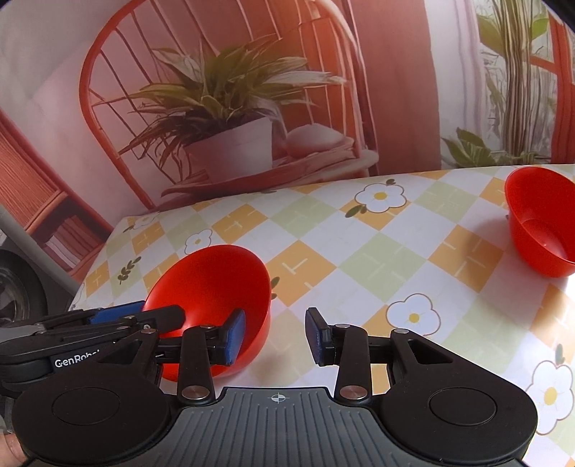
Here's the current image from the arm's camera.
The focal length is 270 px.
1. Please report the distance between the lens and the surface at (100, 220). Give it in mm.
485mm.
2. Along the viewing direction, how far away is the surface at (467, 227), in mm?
205mm.
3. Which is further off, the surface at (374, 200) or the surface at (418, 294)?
The surface at (374, 200).
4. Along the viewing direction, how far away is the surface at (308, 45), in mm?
263mm.
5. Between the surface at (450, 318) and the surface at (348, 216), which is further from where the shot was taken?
The surface at (348, 216).
